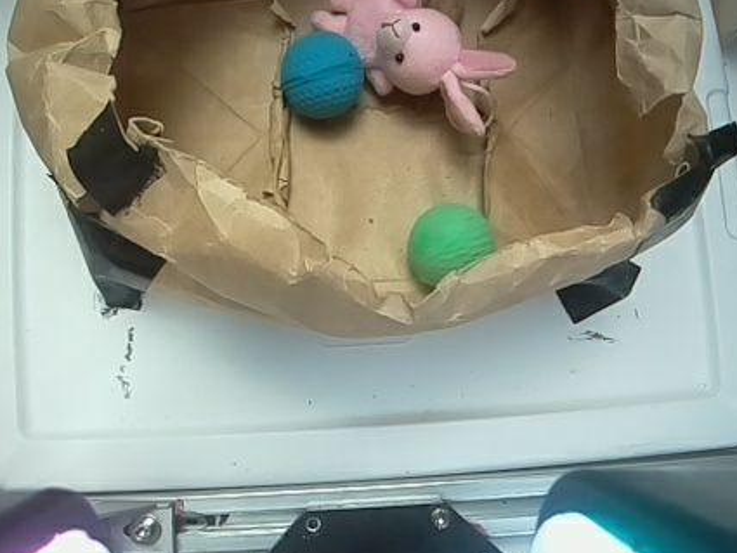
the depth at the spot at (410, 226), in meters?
0.299 meters

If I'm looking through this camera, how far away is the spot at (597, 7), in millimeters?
302 millimeters

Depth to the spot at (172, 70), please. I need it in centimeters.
29.7 centimeters

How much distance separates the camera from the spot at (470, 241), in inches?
10.6 inches

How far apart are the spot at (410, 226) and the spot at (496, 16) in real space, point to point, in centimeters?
11.2 centimeters

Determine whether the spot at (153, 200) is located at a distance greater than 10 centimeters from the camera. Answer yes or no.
Yes

